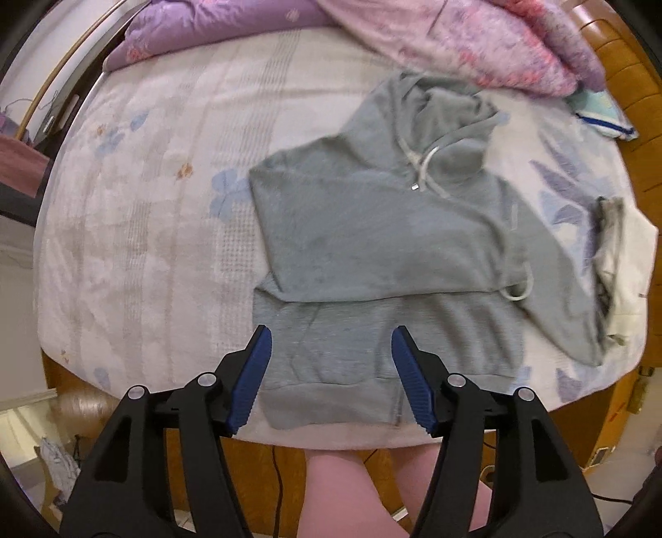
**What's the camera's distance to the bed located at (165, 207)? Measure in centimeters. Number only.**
36.8

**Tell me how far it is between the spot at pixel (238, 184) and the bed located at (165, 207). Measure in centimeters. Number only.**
14.4

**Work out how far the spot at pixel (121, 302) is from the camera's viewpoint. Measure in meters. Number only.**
0.347

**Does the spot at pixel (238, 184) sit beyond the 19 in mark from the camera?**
nope

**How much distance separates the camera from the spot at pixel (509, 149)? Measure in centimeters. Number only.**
39.7

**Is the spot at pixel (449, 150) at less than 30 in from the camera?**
yep

